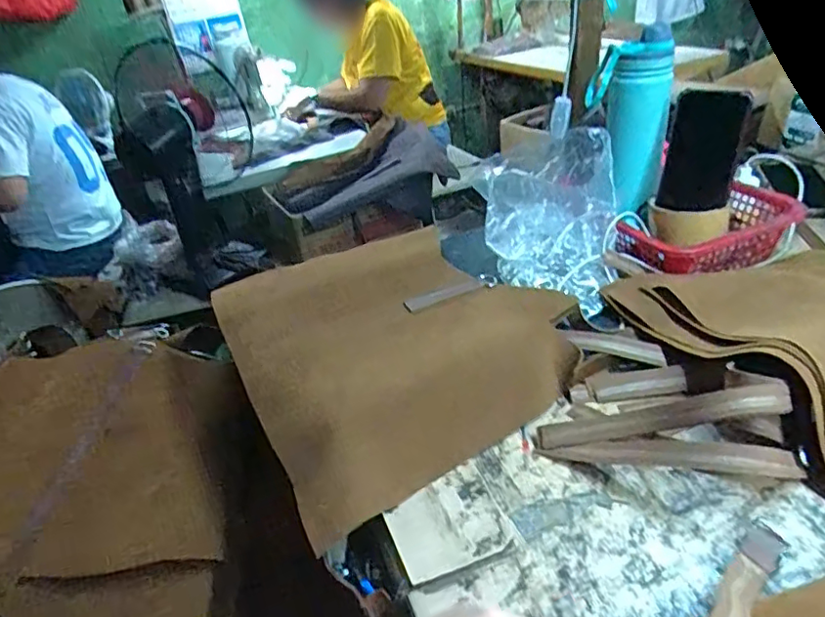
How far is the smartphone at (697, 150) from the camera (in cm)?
66.5
